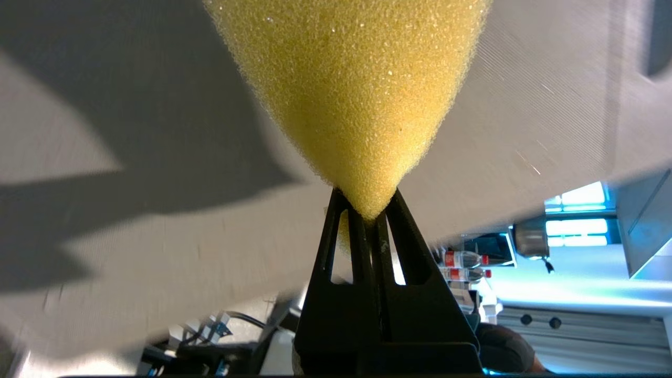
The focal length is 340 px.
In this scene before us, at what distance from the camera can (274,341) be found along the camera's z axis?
43.8 centimetres

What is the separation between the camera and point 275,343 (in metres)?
0.44
